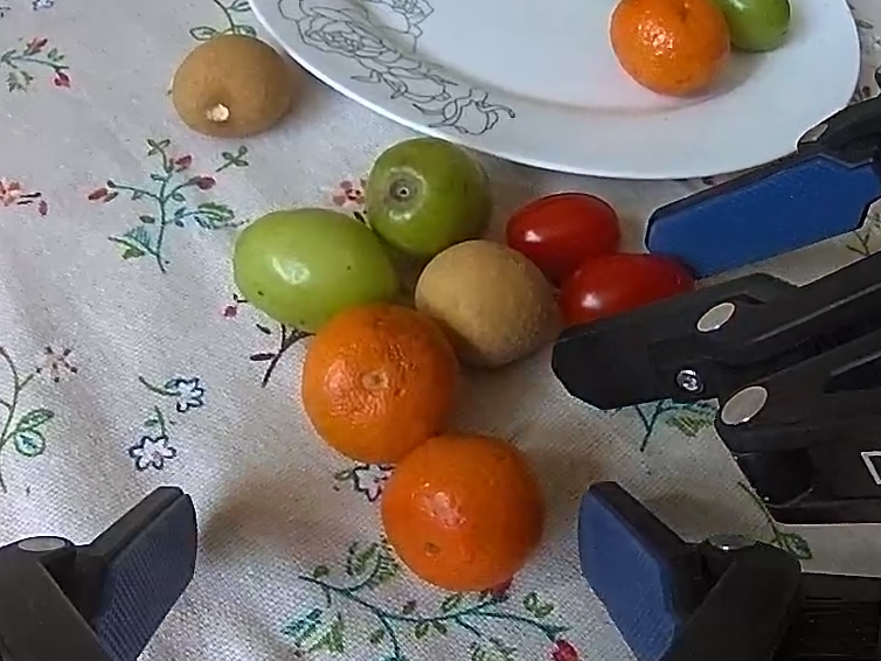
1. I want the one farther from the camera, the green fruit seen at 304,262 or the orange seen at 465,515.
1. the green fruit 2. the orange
1.
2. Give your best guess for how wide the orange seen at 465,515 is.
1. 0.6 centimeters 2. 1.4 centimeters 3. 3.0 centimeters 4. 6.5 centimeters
3.
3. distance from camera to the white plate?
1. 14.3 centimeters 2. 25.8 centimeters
2.
